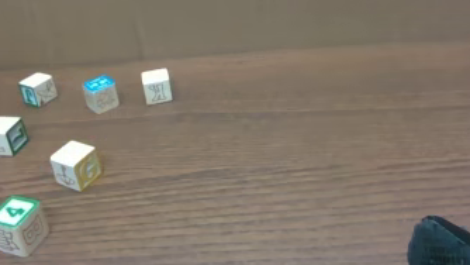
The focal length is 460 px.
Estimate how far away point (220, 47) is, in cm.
63.7
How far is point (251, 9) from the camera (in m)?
0.608
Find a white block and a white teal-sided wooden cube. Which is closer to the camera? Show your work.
White block: pixel (76, 165), depth: about 39.4 cm
White teal-sided wooden cube: pixel (17, 222), depth: about 33.5 cm
Depths: 33.5 < 39.4
Closer: white teal-sided wooden cube
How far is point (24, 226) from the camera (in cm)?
33.7
